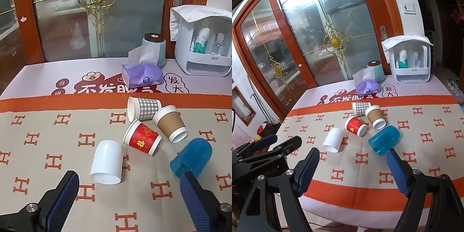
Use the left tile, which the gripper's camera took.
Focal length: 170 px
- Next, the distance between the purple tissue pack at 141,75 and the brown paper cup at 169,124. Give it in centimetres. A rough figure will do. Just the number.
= 26
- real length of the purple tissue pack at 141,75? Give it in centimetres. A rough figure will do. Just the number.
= 16
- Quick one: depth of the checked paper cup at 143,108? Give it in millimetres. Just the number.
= 489
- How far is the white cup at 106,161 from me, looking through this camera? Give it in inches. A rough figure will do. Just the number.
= 15
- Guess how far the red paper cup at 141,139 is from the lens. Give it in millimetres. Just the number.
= 421
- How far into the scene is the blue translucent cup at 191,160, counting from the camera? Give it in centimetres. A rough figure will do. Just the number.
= 38
